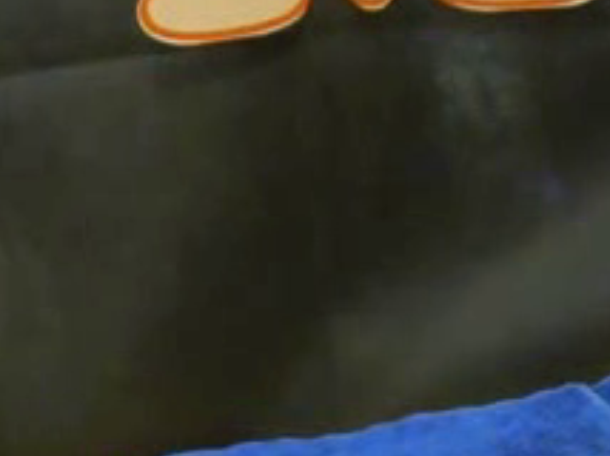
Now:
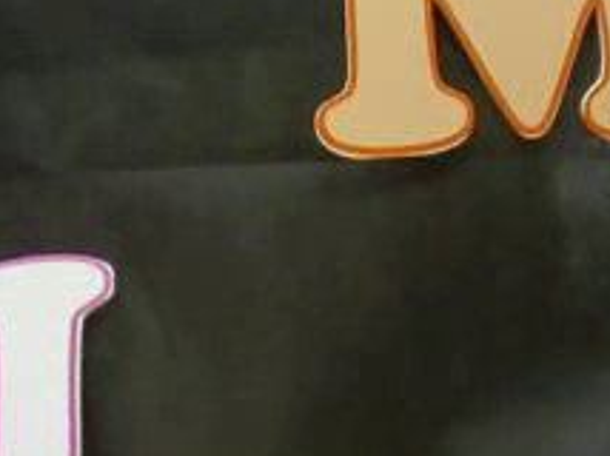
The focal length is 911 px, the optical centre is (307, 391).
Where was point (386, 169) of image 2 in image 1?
[220, 55]
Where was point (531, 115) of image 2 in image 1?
out of view
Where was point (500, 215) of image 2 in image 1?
[347, 94]
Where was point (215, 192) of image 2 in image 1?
[43, 99]
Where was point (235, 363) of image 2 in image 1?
[79, 277]
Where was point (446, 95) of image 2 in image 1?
out of view
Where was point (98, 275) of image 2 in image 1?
out of view
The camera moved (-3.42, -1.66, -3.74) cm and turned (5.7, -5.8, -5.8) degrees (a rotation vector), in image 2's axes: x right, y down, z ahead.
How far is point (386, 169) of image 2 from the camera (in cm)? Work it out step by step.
In image 1: (220, 55)
Lens distortion: too large to triangulate
Depth by eye: about 64.8 cm
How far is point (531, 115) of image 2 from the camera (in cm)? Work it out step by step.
In image 1: out of view, so can't triangulate
Depth by eye: about 64.1 cm
